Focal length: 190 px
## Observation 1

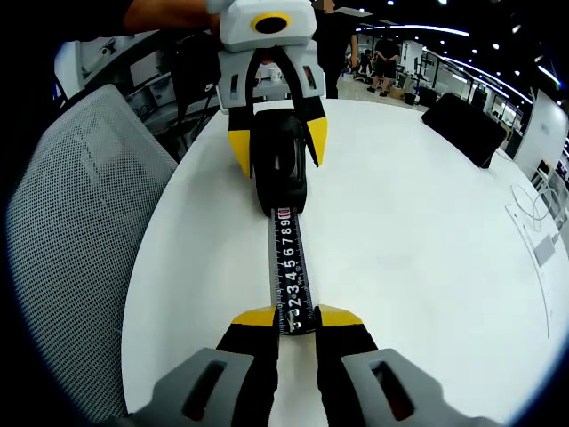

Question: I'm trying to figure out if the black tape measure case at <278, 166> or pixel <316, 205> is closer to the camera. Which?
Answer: black tape measure case at <278, 166>

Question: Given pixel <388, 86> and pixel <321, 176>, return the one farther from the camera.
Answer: pixel <388, 86>

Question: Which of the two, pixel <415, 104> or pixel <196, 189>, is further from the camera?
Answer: pixel <415, 104>

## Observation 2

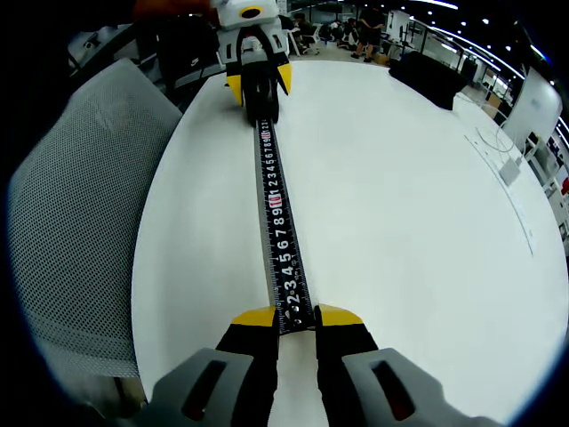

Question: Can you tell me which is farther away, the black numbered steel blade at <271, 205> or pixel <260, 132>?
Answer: pixel <260, 132>

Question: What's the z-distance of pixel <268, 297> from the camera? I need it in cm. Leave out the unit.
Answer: 13.0

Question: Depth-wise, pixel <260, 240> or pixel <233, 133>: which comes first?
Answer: pixel <260, 240>

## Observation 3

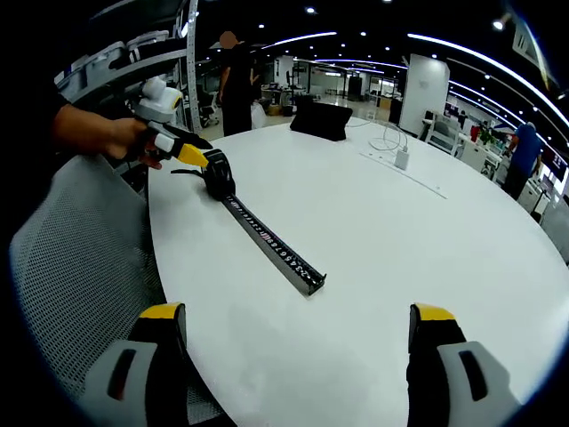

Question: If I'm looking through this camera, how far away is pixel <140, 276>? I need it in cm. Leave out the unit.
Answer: 20.8

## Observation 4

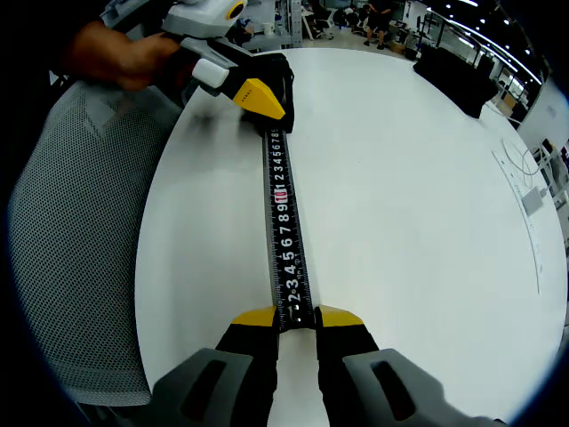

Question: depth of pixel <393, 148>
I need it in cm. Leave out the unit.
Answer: 18.6

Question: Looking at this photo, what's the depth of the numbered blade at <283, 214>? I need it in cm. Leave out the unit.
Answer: 14.2

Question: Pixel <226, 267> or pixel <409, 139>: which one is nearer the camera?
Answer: pixel <226, 267>

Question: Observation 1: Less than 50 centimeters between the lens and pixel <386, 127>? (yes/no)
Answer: yes

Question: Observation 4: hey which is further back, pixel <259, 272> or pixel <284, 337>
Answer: pixel <259, 272>

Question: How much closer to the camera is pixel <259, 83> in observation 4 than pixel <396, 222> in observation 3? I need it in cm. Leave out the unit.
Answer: 16.2

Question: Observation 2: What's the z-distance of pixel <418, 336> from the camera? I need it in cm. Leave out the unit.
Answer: 10.5

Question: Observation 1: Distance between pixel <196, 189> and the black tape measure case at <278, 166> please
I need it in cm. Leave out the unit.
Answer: 13.1

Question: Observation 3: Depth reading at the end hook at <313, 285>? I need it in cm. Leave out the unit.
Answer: 19.8

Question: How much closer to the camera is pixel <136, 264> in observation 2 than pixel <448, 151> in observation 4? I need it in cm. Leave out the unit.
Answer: 4.4

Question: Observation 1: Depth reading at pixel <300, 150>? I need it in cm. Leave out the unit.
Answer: 14.4

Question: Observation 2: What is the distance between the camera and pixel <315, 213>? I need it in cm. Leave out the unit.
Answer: 16.5

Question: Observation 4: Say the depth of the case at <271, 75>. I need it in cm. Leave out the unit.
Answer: 14.4

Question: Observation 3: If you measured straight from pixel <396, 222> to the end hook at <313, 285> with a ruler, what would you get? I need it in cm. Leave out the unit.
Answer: 20.4

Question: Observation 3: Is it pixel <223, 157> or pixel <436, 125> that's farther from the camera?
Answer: pixel <436, 125>

